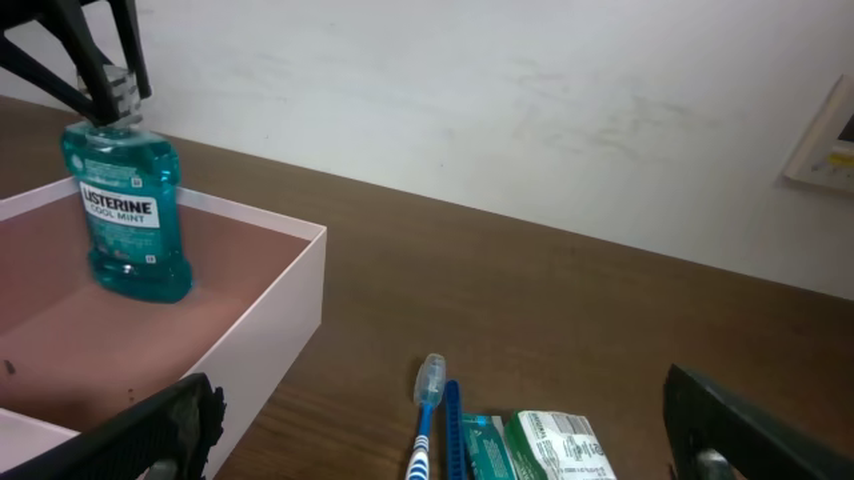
Q: From the camera's view, the space between the green packet located at [482, 427] and the teal mouthwash bottle located at [120, 158] lies on which side of the green packet located at [482, 427], left or right?
A: Left
Q: The gripper is over the green packet located at [482, 427] and must go to the teal mouthwash bottle located at [120, 158]. Which way across the image should it move, left or right?
A: Left
Q: If a waterline drawn on the image rose steadily from its bottom edge, which of the green packet located at [482, 427] or the teal mouthwash bottle located at [120, 158] would it reach first?
A: The green packet
